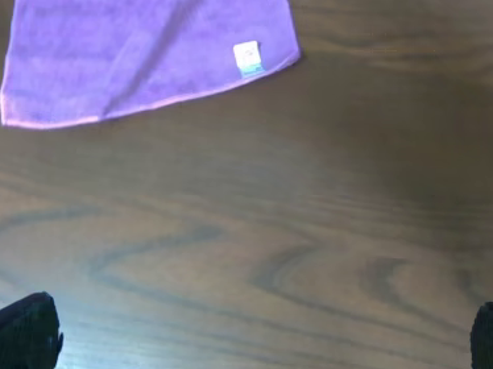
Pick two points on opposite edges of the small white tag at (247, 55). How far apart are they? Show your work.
Real size ~ 3.4 cm
Endpoints: (244, 42), (252, 76)
Size in the image = sqrt((252 - 244)**2 + (76 - 42)**2) = 35 px
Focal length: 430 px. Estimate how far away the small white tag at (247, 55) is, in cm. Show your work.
Depth = focal length * real size / size in the image = 430 * 3.4 / 35 = 41.8 cm
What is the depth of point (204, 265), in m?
0.35
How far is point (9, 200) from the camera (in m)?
0.35
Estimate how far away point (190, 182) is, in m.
0.37
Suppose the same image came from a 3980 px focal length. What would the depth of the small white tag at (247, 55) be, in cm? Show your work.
Depth = focal length * real size / size in the image = 3980 * 3.4 / 35 = 386.6 cm
